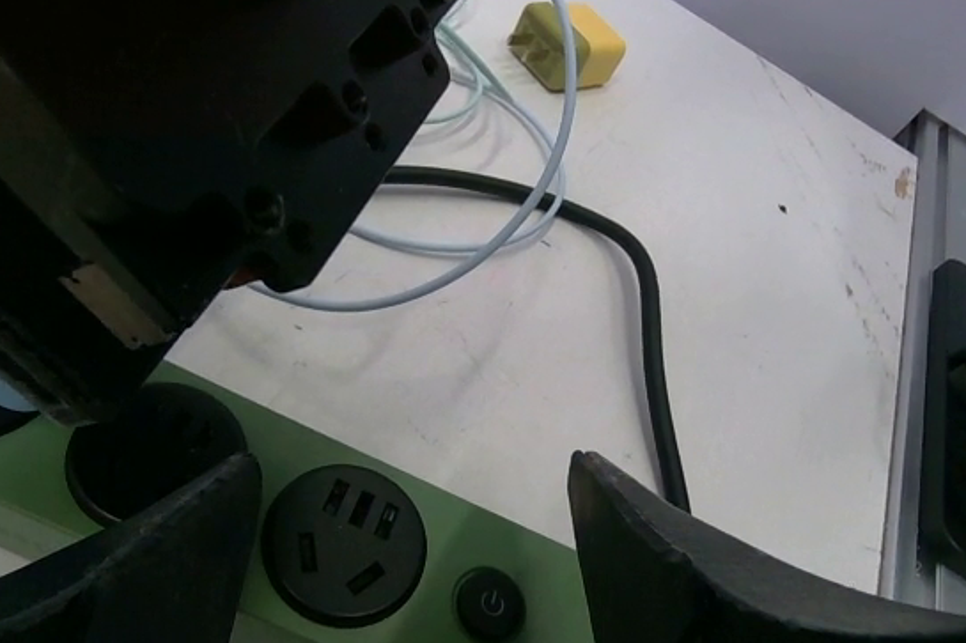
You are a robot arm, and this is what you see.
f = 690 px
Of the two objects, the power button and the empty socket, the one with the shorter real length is the power button.
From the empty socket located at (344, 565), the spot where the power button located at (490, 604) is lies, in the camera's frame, 3.1cm to the right, 1.1cm down and 0.8cm forward.
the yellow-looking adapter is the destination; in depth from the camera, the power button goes farther
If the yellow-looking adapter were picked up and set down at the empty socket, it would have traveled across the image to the left.
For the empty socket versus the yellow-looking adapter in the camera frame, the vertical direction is down.
